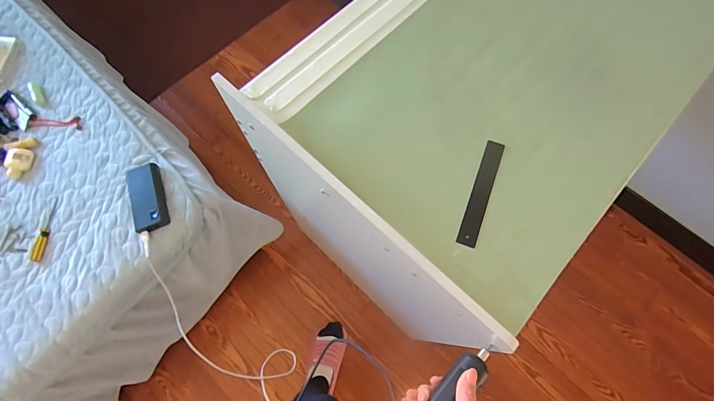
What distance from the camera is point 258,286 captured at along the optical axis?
1.138 meters

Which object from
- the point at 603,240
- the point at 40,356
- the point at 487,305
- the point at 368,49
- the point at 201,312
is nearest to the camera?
the point at 487,305

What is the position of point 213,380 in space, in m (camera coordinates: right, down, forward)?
(-0.414, 0.521, 1.040)

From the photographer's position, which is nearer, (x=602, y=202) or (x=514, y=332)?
(x=514, y=332)

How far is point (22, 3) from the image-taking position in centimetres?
98.6

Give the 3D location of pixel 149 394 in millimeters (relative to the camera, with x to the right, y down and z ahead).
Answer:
(-591, 554, 1024)

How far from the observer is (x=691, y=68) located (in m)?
0.547

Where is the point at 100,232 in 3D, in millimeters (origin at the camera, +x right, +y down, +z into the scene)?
(-536, 68, 750)

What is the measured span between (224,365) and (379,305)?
493 mm

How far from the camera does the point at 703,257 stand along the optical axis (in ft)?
3.737

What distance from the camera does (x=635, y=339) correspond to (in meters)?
1.069

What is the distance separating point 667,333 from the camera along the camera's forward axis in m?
1.096

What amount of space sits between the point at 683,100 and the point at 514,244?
34.9cm

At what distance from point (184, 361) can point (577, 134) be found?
1.132 m

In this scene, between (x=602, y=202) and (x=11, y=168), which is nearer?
(x=602, y=202)

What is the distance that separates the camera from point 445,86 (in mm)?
523

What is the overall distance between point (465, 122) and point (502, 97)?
6.9 cm

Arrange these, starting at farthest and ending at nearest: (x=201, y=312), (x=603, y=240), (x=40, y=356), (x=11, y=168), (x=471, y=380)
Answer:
(x=603, y=240), (x=201, y=312), (x=11, y=168), (x=40, y=356), (x=471, y=380)

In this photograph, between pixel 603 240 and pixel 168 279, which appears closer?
pixel 168 279

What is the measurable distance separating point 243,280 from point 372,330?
0.434 meters

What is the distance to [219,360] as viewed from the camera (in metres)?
1.064

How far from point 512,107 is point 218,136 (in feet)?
3.526

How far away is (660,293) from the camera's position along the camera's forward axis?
1.140 metres
